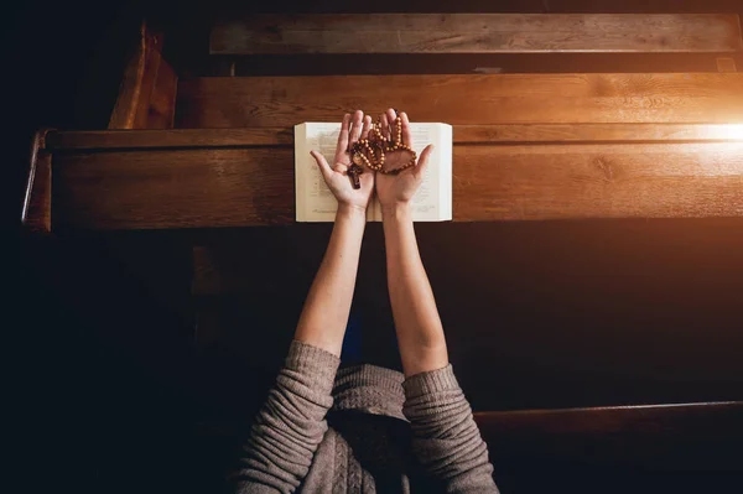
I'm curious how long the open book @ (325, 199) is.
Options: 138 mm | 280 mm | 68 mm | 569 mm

280 mm

